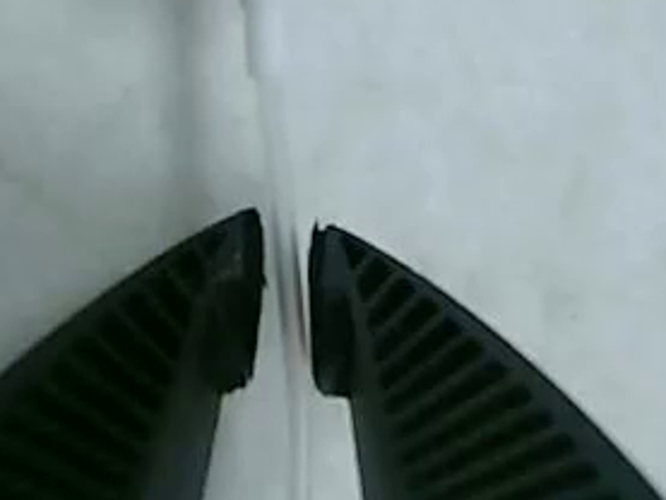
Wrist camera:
[request] Estimate depth: the surface at (609, 152).
[reply] 14.9 centimetres
[request] What's the distance from my viewpoint to the surface at (294, 486)?
[reply] 14.7 centimetres
[request] What depth does the camera see the surface at (20, 294) at?
[reply] 13.3 centimetres
[request] Along the viewing direction, how far away is the surface at (20, 496)?
[reply] 9.3 centimetres
[request] So is the surface at (3, 443) further from the camera than 20 centimetres, would you say?
[reply] nope
[request] Find the distance between the surface at (385, 340) and the camera.
[reply] 11.2 centimetres
[request] Please tell me the depth of the surface at (318, 25) as seen from the camera.
[reply] 13.6 centimetres
